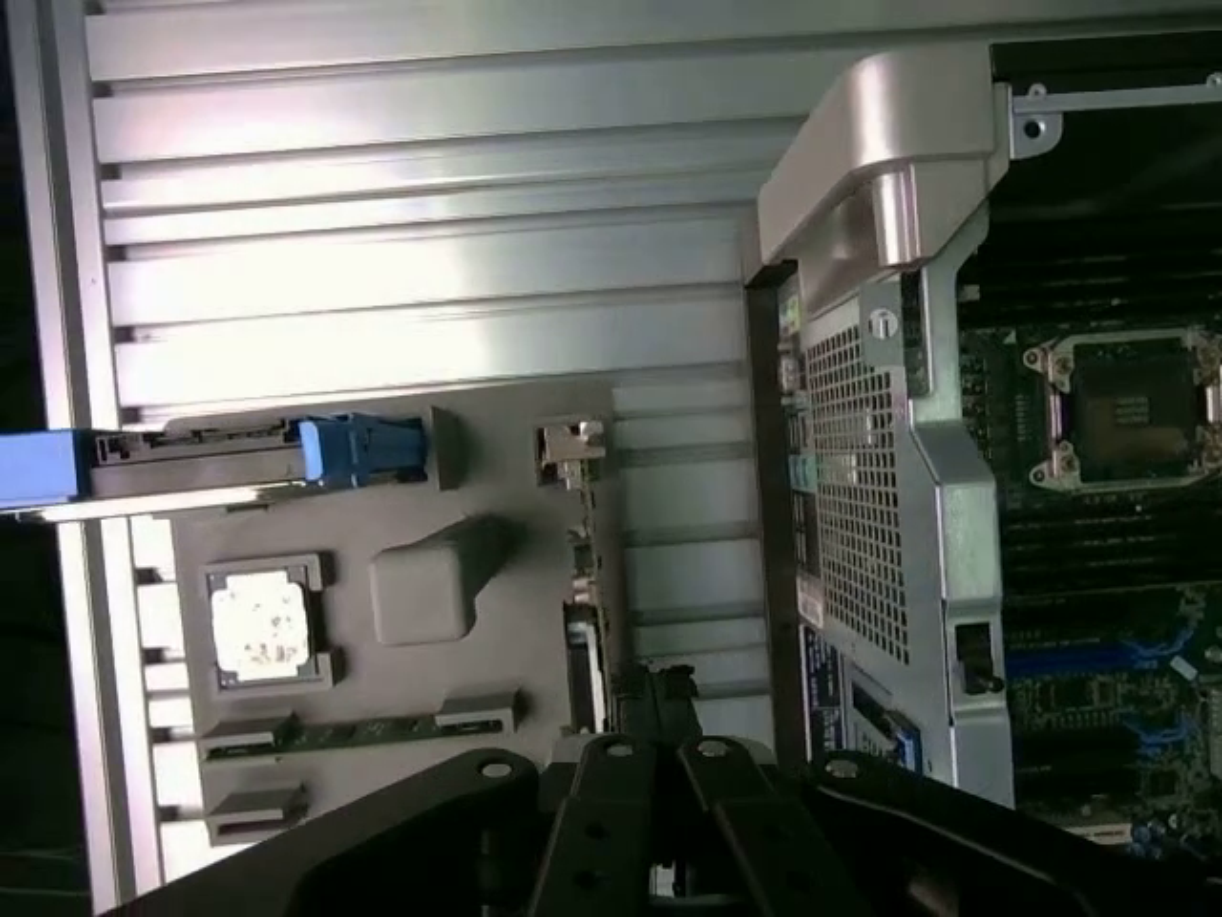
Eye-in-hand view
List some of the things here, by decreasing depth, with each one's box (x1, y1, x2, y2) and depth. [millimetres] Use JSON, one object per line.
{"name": "grey plastic tray", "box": [174, 382, 611, 816], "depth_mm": 367}
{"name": "computer motherboard", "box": [959, 222, 1222, 862], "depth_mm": 354}
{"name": "blue black plastic part", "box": [890, 713, 924, 774], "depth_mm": 230}
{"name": "blue black plastic part", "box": [298, 415, 428, 487], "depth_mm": 217}

